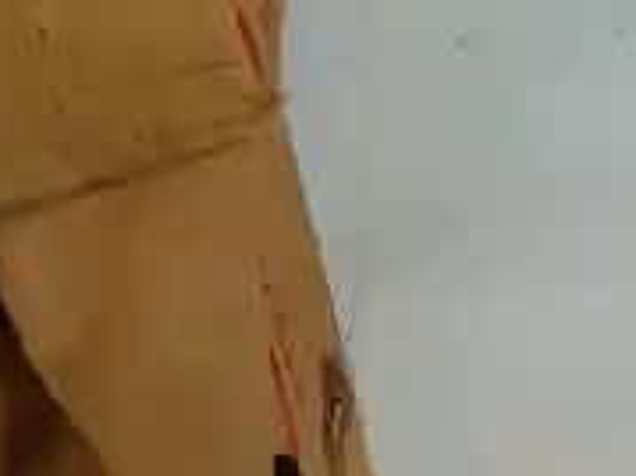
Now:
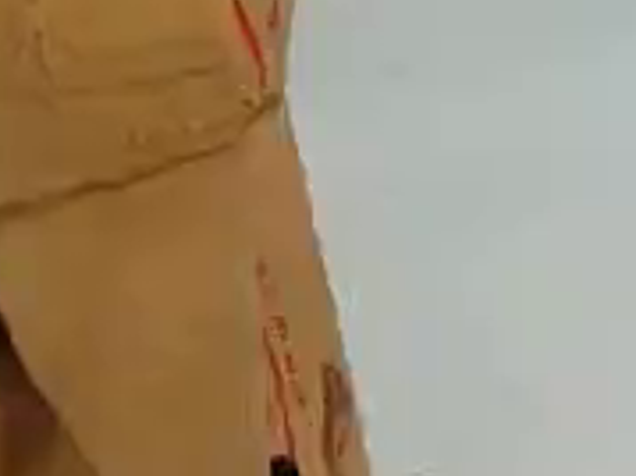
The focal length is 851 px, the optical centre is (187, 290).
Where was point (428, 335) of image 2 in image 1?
[518, 445]
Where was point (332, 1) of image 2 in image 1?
out of view
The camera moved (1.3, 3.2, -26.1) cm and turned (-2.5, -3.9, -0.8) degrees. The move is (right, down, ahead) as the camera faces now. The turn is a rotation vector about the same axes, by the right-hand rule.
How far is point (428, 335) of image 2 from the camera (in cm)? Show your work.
Same point in image 1: (518, 445)
Lens distortion: small
Corrected for the turn = (518, 445) rotated by (2.5, 3.9, 0.8) degrees = (582, 416)
Parallax in x = 582 − 428 = 154 px
Pixels from centre = 582 − 187 = 395 px
Depth = (focal length × move right − pixels from centre × move ahead) ÷ parallax = (851 × 1.3 − 395 × (-26.1)) ÷ 154 = (1106.3 − (-10309.5)) ÷ 154 = 11415.8 ÷ 154 = 74.1 cm
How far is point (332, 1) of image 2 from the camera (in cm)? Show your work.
Same point in image 1: out of view, so can't triangulate
Depth by eye ≈ 71.5 cm
